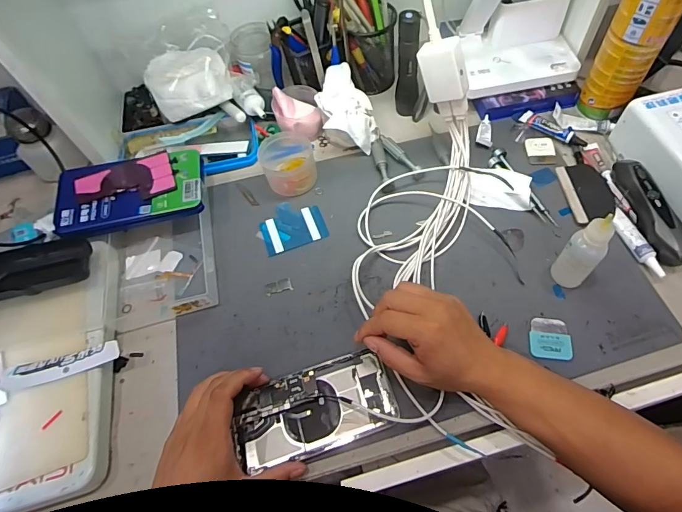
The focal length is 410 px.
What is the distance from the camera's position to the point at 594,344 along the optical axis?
385 millimetres

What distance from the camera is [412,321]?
33.0 centimetres

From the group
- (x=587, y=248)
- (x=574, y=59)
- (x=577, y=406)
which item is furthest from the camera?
(x=574, y=59)

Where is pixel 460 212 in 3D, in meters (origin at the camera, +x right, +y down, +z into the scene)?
(0.144, -0.052, 0.475)

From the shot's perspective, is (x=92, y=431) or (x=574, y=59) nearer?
(x=92, y=431)

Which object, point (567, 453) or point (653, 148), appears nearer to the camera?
point (567, 453)

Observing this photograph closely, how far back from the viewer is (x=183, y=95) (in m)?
0.554

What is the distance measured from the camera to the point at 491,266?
17.45 inches

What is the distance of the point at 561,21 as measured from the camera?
54.7 cm

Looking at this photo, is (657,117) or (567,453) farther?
(657,117)

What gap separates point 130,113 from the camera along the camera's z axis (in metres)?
0.644

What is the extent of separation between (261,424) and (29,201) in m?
0.459

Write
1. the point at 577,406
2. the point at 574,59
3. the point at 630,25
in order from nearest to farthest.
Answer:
the point at 577,406
the point at 630,25
the point at 574,59

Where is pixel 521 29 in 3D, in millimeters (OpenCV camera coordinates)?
(254, -317, 549)

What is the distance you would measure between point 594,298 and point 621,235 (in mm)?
86

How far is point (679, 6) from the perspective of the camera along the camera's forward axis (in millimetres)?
406

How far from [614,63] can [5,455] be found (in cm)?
76.2

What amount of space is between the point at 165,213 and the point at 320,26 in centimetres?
29.4

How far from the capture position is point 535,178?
492mm

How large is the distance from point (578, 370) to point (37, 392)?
51.6cm

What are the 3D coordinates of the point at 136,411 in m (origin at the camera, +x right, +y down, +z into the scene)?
(-0.198, 0.152, 0.422)

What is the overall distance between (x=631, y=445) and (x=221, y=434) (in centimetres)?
33.4

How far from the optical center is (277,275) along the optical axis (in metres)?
0.470
